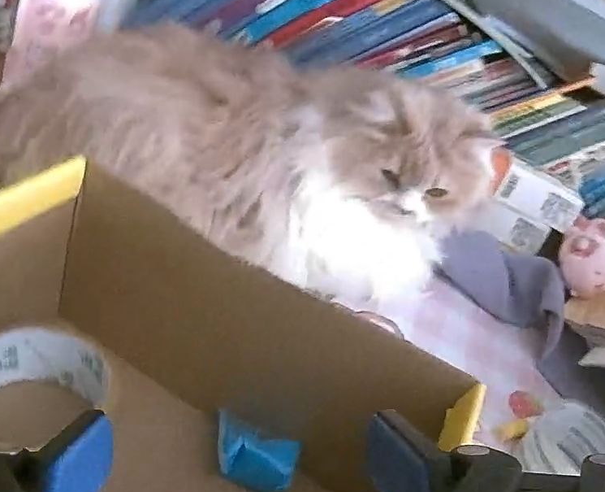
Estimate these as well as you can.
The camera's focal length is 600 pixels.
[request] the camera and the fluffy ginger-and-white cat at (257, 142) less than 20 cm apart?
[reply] No.
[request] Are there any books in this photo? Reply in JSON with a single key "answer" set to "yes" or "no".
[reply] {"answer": "yes"}
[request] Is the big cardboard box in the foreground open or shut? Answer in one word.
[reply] Open
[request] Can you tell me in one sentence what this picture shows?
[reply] A fluffy ginger-and-white cat rests on a pink-and-white checked cloth in front of a row of books, behind a cardboard box with yellow edges that holds a roll of tape and a small blue object.
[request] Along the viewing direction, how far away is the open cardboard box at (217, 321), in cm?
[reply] The open cardboard box at (217, 321) is at a depth of 30.8 cm.
